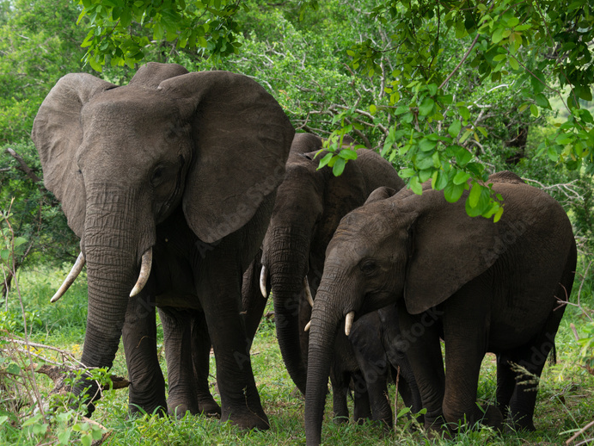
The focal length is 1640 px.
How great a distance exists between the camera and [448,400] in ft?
38.1

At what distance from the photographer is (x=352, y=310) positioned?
11018 millimetres

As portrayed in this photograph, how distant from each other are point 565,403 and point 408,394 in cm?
151

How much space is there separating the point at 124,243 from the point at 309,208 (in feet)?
11.8

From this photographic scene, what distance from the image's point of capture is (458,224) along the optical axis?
38.5 feet

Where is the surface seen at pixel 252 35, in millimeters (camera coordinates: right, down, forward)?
(-619, -2589, 22722)

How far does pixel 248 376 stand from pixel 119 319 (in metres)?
2.83

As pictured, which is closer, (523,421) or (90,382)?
(90,382)

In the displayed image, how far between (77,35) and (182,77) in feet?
58.0

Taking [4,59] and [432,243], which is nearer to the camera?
[432,243]

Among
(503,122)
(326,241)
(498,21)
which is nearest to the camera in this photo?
(498,21)

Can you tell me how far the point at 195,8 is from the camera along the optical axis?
1499 cm

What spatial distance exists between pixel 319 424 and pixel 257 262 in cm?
457

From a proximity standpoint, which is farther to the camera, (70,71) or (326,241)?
(70,71)

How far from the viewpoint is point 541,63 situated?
10.2 m

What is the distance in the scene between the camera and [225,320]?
1233 centimetres

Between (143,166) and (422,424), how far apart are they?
10.4 ft

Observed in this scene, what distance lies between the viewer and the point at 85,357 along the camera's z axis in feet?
33.3

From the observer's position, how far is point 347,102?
70.7ft

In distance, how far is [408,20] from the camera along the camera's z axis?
45.0 ft

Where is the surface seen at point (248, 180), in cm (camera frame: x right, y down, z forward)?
(-36, -31, 1193)

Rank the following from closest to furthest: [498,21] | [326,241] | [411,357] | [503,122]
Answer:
[498,21] → [411,357] → [326,241] → [503,122]

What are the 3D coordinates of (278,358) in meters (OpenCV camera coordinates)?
(-0.22, 1.60, 19.37)
